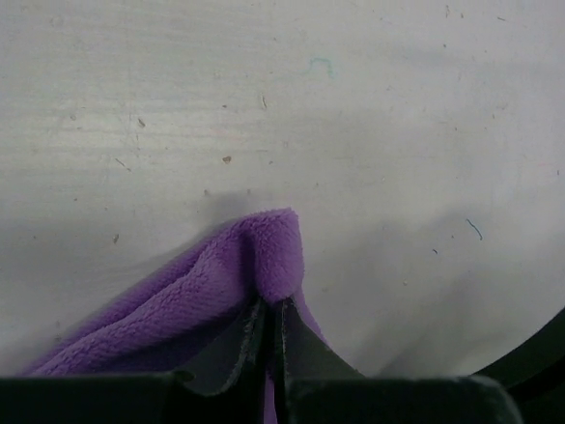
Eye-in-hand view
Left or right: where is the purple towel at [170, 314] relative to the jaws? left
